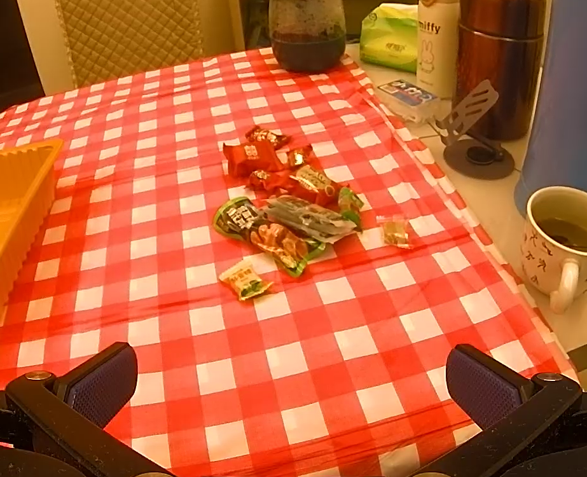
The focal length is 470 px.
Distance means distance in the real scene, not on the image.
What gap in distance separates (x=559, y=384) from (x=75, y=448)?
9.1 centimetres

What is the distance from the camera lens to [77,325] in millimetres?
394

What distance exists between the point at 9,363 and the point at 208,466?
0.214 meters

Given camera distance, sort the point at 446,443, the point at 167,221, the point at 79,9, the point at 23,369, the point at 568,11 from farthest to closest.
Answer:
1. the point at 79,9
2. the point at 167,221
3. the point at 23,369
4. the point at 568,11
5. the point at 446,443

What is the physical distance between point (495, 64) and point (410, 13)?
0.269 metres

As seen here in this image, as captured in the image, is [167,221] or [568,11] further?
[167,221]

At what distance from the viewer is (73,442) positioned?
0.217 ft

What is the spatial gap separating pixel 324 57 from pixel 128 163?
36.3 cm

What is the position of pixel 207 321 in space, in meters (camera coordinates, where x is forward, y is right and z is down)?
(0.391, -0.072, 0.070)

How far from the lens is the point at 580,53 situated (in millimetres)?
325

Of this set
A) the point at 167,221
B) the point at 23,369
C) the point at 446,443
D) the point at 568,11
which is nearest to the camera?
the point at 446,443

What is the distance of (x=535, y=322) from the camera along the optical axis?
354mm

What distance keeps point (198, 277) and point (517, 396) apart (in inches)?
14.37

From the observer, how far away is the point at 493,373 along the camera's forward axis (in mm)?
106

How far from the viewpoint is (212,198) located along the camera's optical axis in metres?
0.522

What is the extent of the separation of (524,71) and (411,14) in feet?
0.919

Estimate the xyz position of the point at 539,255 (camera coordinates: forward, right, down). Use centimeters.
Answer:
(35.2, 20.1, 1.5)

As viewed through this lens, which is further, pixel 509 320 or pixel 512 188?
pixel 512 188

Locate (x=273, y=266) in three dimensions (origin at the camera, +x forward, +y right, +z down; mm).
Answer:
(435, -19, 25)

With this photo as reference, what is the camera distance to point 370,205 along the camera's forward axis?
0.491 meters

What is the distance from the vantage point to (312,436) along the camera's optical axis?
308 millimetres

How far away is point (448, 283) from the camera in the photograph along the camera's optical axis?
399 mm
